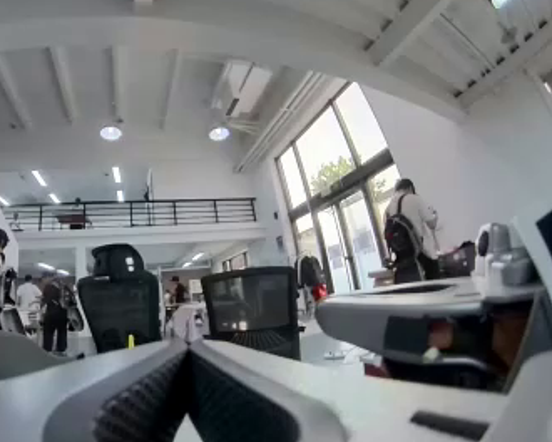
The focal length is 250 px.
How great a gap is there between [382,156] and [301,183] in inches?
88.85

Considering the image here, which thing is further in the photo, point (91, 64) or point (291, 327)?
point (91, 64)

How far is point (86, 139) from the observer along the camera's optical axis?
482.9 centimetres

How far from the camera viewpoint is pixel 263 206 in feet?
23.399

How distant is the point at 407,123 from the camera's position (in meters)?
3.795

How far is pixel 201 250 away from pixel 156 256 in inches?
49.88

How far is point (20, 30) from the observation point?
67.4 cm

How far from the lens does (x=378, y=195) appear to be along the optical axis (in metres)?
4.776

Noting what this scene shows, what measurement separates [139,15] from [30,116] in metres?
5.873

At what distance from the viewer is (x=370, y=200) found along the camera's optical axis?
15.954ft

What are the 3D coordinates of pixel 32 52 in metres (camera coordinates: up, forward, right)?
(3.282, 2.677, -4.222)

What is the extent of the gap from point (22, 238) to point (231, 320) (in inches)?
231.01

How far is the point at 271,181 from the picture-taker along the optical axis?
6807 mm

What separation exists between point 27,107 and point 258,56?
19.590 ft

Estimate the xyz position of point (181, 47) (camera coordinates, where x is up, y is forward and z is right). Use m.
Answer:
(1.074, 1.283, -0.509)

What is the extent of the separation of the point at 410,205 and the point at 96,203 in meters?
6.296

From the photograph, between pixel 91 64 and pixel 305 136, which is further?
pixel 305 136

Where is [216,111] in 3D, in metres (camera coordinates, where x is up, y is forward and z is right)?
(2.887, 6.167, -1.427)

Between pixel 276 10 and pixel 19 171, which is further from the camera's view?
pixel 19 171

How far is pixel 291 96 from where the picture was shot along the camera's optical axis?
5.107m

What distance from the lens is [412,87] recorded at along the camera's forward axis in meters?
2.264

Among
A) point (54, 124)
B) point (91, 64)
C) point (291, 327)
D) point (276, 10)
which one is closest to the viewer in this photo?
point (291, 327)

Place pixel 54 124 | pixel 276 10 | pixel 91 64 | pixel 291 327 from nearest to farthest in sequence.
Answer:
1. pixel 291 327
2. pixel 276 10
3. pixel 91 64
4. pixel 54 124
